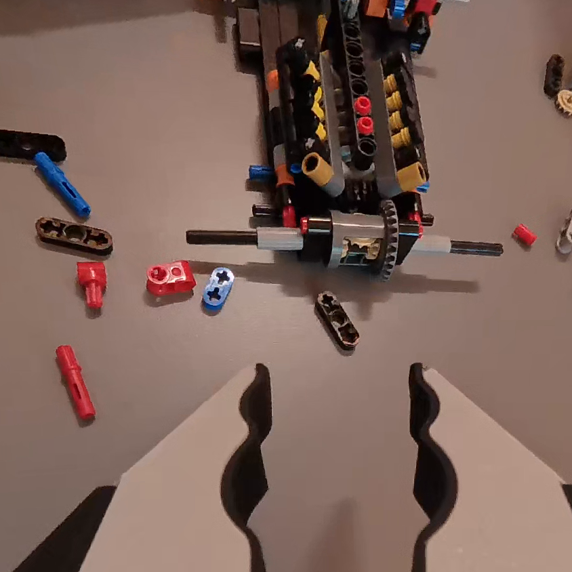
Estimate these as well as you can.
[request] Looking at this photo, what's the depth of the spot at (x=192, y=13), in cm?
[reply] 26.1 cm
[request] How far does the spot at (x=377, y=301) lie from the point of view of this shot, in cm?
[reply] 21.4 cm
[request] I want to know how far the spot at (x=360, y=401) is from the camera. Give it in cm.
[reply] 19.2 cm
